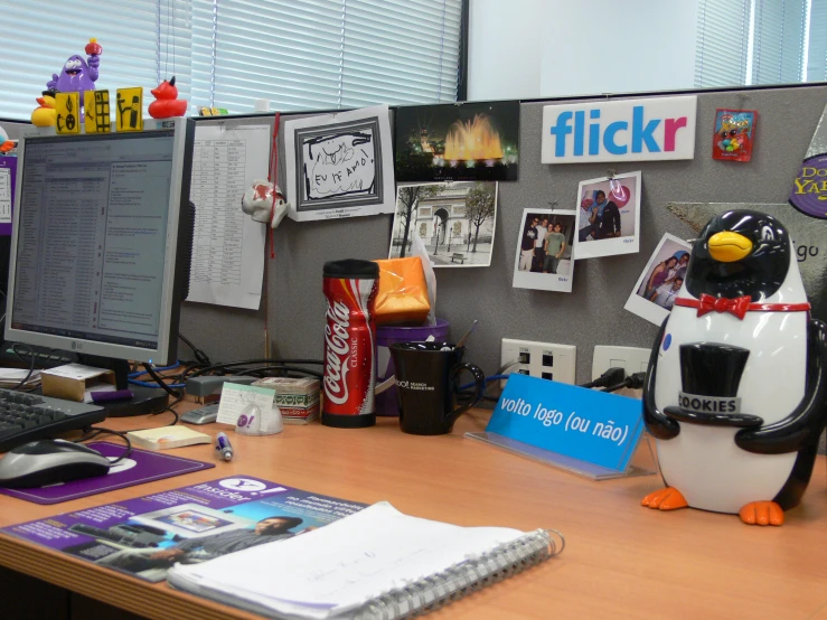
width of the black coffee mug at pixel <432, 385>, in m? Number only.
0.098
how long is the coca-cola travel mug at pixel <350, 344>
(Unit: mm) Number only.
183
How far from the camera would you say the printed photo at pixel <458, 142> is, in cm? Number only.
155.6
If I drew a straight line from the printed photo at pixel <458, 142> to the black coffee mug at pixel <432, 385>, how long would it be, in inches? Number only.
12.6
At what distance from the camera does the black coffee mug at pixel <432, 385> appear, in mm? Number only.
1401
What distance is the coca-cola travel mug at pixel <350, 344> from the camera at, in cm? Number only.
143.9
